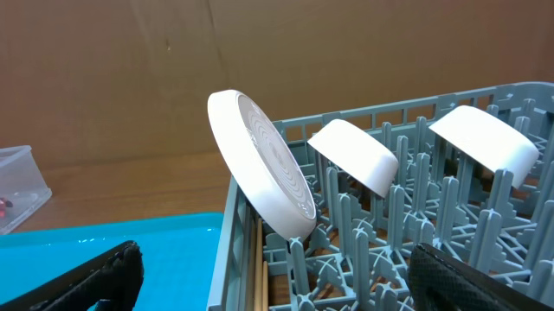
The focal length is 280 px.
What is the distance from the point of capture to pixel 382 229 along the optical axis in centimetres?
34.4

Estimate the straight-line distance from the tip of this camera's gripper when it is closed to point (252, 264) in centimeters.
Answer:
19.5

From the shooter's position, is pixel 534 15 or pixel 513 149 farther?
pixel 534 15

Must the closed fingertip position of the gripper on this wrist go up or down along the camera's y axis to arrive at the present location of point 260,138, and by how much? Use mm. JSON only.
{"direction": "up", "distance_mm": 50}

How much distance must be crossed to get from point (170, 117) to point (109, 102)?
5.37 inches

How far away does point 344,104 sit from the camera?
58.5 centimetres

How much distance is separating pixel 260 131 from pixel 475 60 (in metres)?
0.492

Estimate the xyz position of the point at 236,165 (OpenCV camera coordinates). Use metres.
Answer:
(-0.030, 0.009, 0.221)

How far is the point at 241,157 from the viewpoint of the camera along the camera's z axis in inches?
8.79

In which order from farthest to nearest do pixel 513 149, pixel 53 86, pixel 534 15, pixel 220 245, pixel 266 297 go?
pixel 53 86 > pixel 534 15 > pixel 513 149 > pixel 266 297 > pixel 220 245

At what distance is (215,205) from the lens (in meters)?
0.455

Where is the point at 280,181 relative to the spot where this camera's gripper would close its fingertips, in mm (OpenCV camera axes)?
(5, -11, 148)

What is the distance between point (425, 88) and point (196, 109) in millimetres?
477

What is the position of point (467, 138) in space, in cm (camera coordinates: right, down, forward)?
(21.1, -1.7, 30.4)

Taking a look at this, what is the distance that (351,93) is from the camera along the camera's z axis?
57.4 cm

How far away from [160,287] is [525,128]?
1.606 ft

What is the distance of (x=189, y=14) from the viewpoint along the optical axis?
52.5cm

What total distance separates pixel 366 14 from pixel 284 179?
1.330 ft

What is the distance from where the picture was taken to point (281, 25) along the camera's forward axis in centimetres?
52.5

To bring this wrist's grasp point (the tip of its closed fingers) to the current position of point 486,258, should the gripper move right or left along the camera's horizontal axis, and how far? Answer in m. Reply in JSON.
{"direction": "right", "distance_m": 0.177}

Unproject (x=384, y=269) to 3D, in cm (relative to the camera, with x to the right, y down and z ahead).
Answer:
(10.6, 11.1, 26.8)

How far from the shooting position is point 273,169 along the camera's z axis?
0.248m

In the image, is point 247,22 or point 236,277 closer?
point 236,277

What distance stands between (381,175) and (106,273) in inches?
11.21

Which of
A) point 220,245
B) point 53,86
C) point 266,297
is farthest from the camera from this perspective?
point 53,86

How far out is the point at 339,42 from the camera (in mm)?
533

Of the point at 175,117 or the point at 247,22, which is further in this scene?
the point at 175,117
